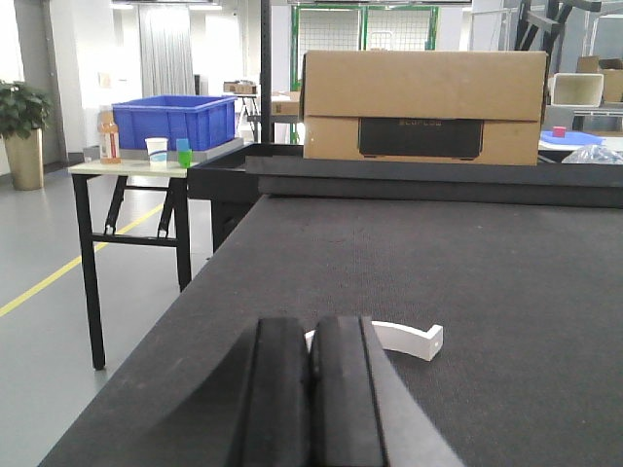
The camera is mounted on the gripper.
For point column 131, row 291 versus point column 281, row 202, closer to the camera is point column 281, row 202.
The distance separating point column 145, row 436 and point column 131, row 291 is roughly 258.8 cm.
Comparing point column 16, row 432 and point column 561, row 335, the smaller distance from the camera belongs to point column 561, row 335.
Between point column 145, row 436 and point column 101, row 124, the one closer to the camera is point column 145, row 436.
